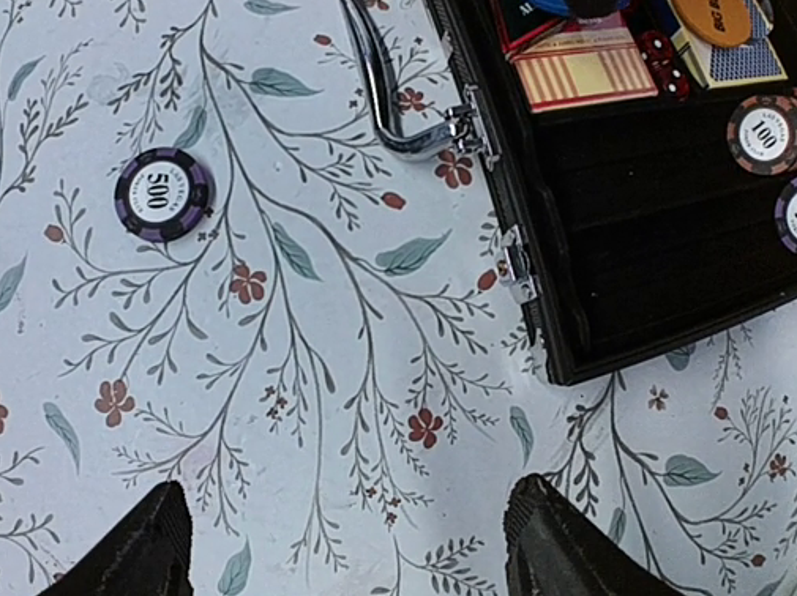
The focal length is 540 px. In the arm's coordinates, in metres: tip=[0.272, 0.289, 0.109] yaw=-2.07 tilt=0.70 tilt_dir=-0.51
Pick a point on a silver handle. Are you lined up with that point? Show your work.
Silver handle: at (373, 59)
Going straight down, the gripper lands at: (346, 443)
Offset right in the picture ≈ 0.016 m
Offset up in the picture ≈ 0.155 m
Picture right, in the arm's axes = (cos(yaw), sin(yaw)) = (cos(-2.07), sin(-2.07)) = (-0.479, -0.878)
Picture up, in the arm's axes = (-sin(yaw), cos(yaw)) = (0.878, -0.479)
Move = offset right * picture right + offset up * picture up = 0.016 * (-0.479, -0.878) + 0.155 * (0.878, -0.479) = (0.128, -0.088) m
New position = tip + move = (0.272, 0.289) + (0.128, -0.088) = (0.400, 0.201) m
Distance to move = sqrt(0.128^2 + (-0.088)^2) = 0.155 m
Lined up (within 0.02 m)? 0.155 >= 0.02, so no
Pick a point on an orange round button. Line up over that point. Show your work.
Orange round button: at (712, 8)
Going straight down, the gripper lands at: (346, 443)
Offset right in the picture ≈ 0.179 m
Offset up in the picture ≈ 0.176 m
Picture right, in the arm's axes = (cos(yaw), sin(yaw)) = (cos(-2.07), sin(-2.07)) = (-0.479, -0.878)
Picture up, in the arm's axes = (-sin(yaw), cos(yaw)) = (0.878, -0.479)
Move = offset right * picture right + offset up * picture up = 0.179 * (-0.479, -0.878) + 0.176 * (0.878, -0.479) = (0.069, -0.241) m
New position = tip + move = (0.272, 0.289) + (0.069, -0.241) = (0.341, 0.048) m
Distance to move = sqrt(0.069^2 + (-0.241)^2) = 0.251 m
Already lined up (within 0.02 m)? 0.251 >= 0.02, so no
